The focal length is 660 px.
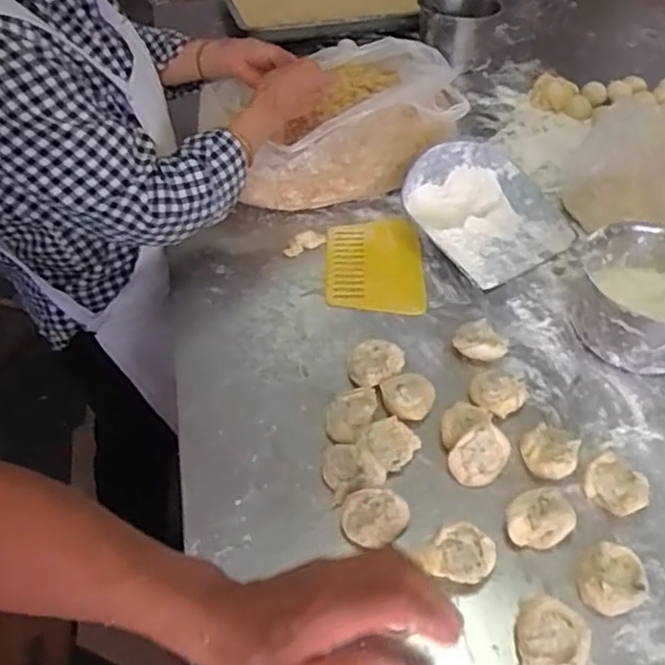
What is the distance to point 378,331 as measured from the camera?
75.5 centimetres

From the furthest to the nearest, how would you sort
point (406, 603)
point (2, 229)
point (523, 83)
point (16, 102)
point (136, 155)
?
1. point (523, 83)
2. point (2, 229)
3. point (136, 155)
4. point (16, 102)
5. point (406, 603)

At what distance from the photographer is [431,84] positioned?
35.93 inches

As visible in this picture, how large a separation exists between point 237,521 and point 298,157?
458mm

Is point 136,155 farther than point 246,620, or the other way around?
point 136,155

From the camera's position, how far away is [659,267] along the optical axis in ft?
2.460

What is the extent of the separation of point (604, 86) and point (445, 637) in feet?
3.189

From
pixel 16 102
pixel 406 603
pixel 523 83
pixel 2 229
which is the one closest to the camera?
pixel 406 603

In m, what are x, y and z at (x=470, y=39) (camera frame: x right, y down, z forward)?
(0.250, -0.529, 1.124)

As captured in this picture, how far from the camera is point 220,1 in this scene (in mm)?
1426

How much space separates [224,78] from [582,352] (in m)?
0.617

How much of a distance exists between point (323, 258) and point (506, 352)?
0.257 metres

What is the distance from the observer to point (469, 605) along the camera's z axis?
0.533 meters

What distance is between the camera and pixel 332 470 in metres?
0.601

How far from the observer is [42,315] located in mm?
896

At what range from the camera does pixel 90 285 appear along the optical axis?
2.872ft

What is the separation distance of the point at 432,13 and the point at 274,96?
461 mm

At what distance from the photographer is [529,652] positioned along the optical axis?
0.502 m

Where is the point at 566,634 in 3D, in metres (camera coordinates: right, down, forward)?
(0.175, 0.222, 0.504)

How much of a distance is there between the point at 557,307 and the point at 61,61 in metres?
0.596

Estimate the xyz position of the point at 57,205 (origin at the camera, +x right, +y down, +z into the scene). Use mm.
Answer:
(-286, -135, 700)

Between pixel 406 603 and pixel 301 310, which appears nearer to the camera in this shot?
pixel 406 603

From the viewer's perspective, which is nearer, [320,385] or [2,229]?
[320,385]
